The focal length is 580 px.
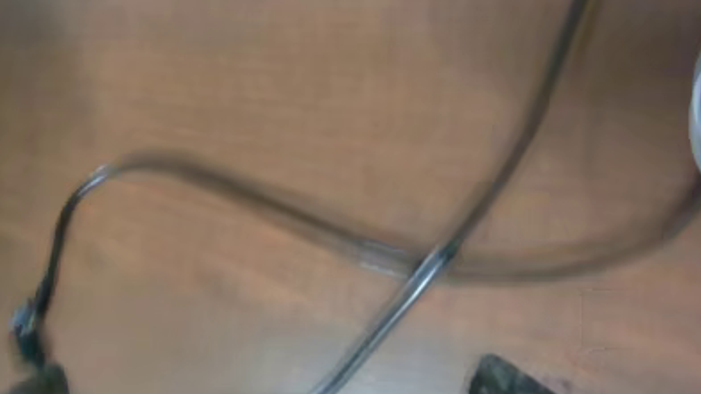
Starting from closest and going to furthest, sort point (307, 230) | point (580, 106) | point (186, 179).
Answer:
point (580, 106) → point (307, 230) → point (186, 179)

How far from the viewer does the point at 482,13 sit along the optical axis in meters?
0.284

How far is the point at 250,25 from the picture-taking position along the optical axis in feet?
1.050

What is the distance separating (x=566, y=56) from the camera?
270 millimetres

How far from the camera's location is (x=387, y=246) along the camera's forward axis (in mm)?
277

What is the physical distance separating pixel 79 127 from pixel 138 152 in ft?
0.170

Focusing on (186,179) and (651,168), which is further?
(186,179)

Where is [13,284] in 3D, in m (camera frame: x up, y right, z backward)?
(-0.056, -0.215, -0.340)

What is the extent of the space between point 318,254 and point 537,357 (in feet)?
0.348

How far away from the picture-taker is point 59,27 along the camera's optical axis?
14.36 inches

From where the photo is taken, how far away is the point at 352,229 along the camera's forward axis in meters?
0.283

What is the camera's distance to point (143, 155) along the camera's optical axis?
1.073 feet

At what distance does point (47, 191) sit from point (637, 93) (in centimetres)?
32.3

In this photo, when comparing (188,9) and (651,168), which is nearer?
(651,168)

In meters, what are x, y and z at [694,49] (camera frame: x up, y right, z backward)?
(0.059, 0.136, -0.257)

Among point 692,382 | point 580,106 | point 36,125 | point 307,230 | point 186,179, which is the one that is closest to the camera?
point 692,382

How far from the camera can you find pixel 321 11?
1.014 feet

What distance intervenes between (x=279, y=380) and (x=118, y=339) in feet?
0.331

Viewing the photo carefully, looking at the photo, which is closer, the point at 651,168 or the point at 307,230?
the point at 651,168

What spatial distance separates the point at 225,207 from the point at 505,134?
0.468ft

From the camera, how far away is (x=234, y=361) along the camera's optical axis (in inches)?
11.36

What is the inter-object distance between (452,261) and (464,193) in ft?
0.102

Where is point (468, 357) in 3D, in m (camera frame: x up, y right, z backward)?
(-0.070, 0.050, -0.259)
